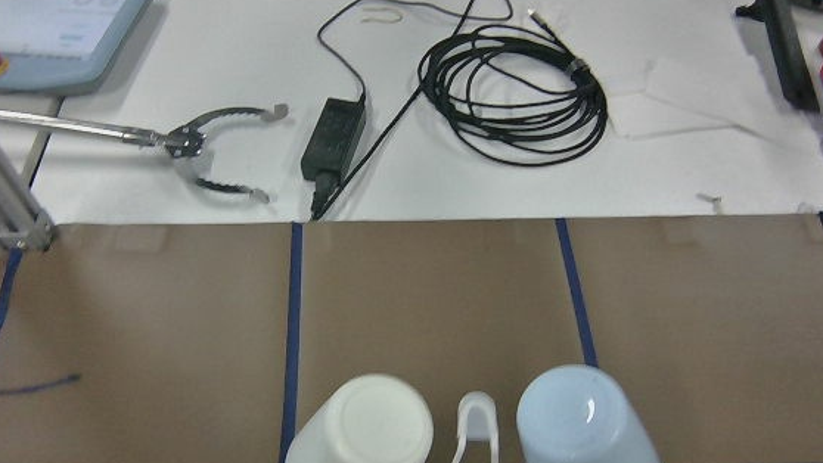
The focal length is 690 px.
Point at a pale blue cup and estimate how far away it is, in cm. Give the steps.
Location: (592, 459)
Edge pixels: (527, 461), (644, 430)
Apparent span = sqrt((644 - 527)^2 + (461 - 430)^2) = 121 px
Real span: about 6.5 cm
Distance = focal length * real span / apparent span = 690 * 6.5 / 121 = 37.1 cm
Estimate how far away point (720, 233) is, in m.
0.614
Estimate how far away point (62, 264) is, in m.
0.587
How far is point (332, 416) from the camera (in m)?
0.348
